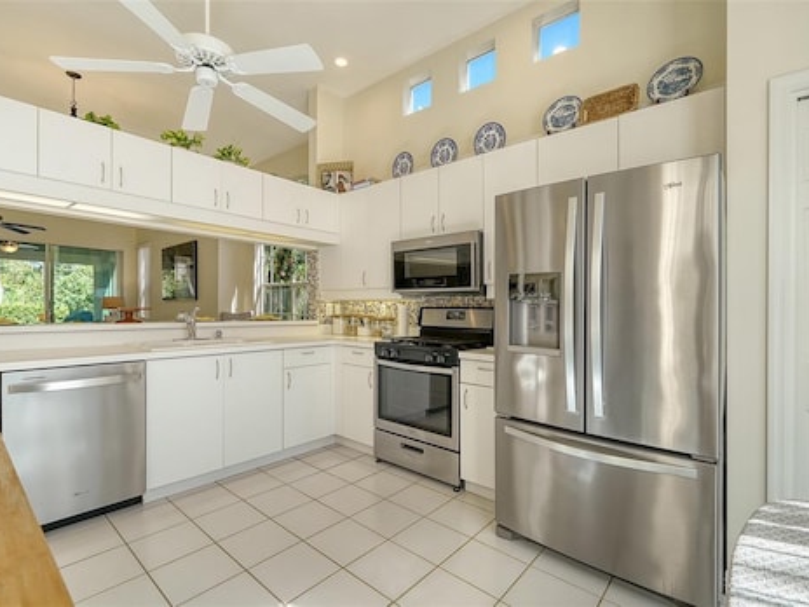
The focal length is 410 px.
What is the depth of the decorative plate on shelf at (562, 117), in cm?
295.1
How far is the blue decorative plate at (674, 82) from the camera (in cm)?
250.6
